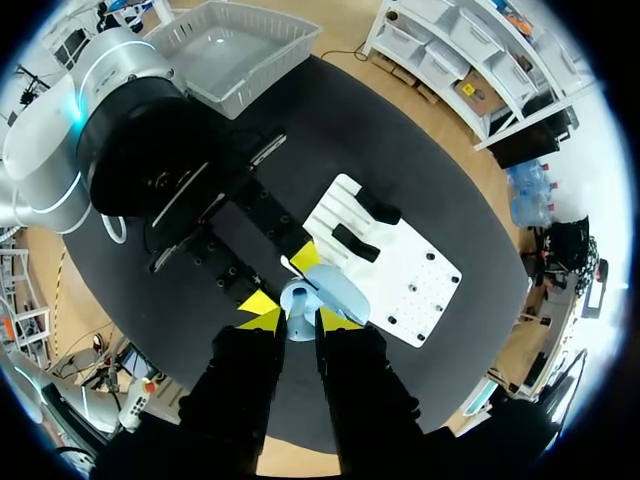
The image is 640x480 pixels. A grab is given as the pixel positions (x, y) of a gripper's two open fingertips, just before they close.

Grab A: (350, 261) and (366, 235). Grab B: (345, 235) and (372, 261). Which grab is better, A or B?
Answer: A

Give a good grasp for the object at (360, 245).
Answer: [[342, 255], [359, 230]]

